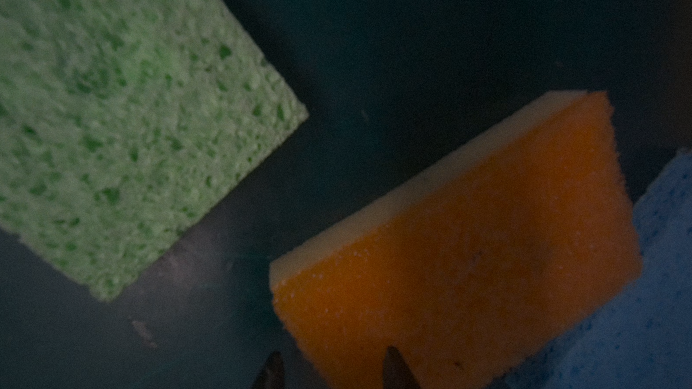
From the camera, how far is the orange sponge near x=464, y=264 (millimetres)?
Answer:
89 millimetres
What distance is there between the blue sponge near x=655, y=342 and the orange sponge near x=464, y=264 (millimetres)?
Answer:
111 millimetres
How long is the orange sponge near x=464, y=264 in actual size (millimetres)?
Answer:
110 millimetres
